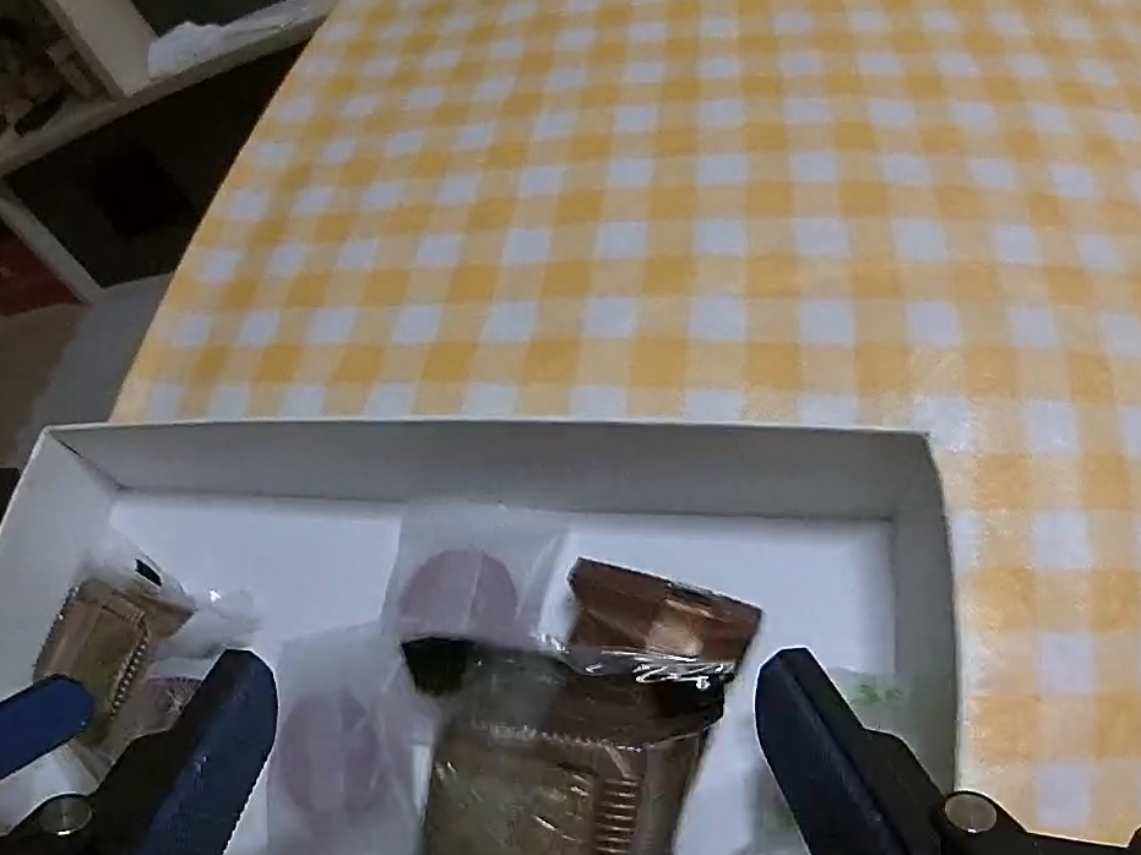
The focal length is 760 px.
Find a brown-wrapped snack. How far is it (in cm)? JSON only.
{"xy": [651, 624], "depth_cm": 20.2}
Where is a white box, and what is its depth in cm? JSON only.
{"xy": [479, 452], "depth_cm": 22.3}
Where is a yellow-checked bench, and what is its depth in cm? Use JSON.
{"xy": [896, 207], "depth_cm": 25.6}
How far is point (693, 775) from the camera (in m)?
0.184
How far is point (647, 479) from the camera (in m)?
0.215
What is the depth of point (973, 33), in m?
0.281
